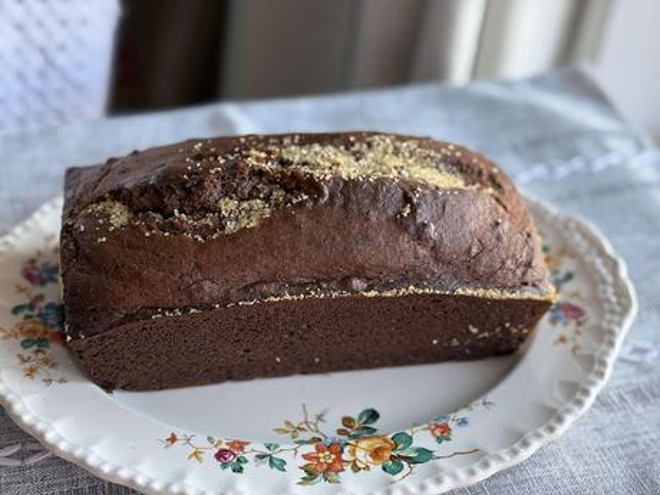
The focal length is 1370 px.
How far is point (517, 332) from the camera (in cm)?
67.2
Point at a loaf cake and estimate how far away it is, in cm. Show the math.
Location: (294, 257)
Endpoints: (62, 270), (540, 248)
Size in the image = sqrt((540 - 62)^2 + (270 - 248)^2) = 479 px
True size ≈ 22.0 cm
Distance = focal length * true size / size in the image = 1370 * 22.0 / 479 = 62.9 cm
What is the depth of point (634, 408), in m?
0.658
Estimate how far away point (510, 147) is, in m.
0.861
